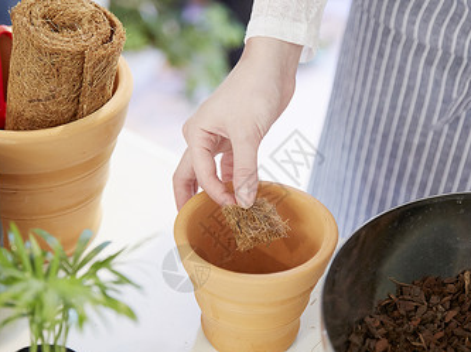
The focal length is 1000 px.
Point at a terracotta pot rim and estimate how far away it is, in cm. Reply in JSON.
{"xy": [279, 274], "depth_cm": 82.9}
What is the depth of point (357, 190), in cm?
121.9
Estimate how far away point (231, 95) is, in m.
0.930
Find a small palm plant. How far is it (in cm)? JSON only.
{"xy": [40, 290], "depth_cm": 71.6}
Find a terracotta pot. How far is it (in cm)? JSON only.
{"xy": [255, 274], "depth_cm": 84.3}
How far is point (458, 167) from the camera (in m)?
1.118
